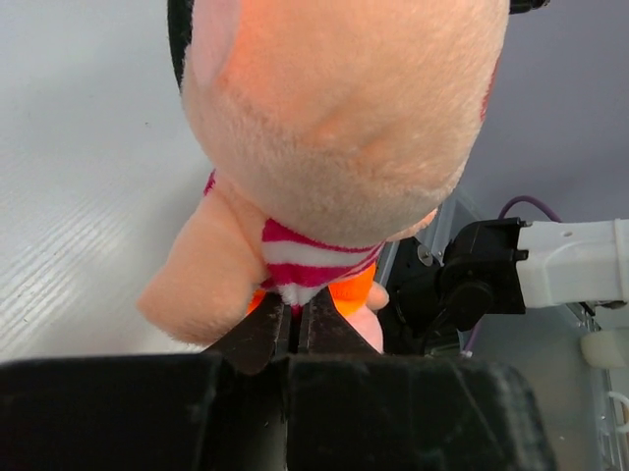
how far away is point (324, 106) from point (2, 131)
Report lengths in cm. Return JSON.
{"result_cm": 27.9}

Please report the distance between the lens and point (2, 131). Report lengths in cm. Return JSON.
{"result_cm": 25.5}

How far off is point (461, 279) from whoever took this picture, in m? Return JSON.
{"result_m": 0.337}

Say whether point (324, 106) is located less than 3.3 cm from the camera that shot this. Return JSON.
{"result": false}

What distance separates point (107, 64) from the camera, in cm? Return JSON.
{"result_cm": 32.4}

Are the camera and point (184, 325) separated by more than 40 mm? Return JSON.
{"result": true}

